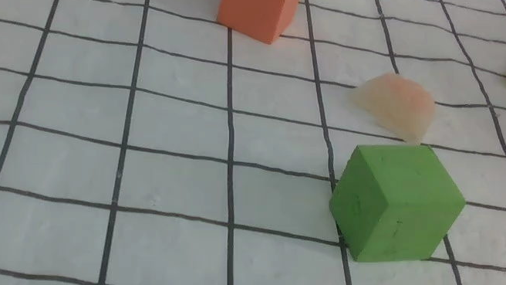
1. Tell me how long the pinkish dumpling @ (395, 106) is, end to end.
4.2 cm
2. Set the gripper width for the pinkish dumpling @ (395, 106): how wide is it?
2.8 cm
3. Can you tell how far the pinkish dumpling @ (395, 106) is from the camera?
36.6 cm
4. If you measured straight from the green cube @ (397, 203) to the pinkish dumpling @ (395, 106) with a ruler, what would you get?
11.7 cm
